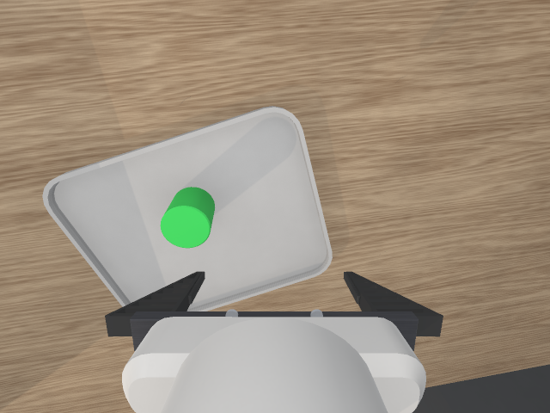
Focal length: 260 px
* **sensor-to-cylinder near (188, 218) distance:** 19.1 cm
* **the tray near (243, 189) z-depth:** 22.9 cm
* **distance from camera to point (50, 198):** 20.7 cm
* **point (108, 268) range from camera:** 24.6 cm
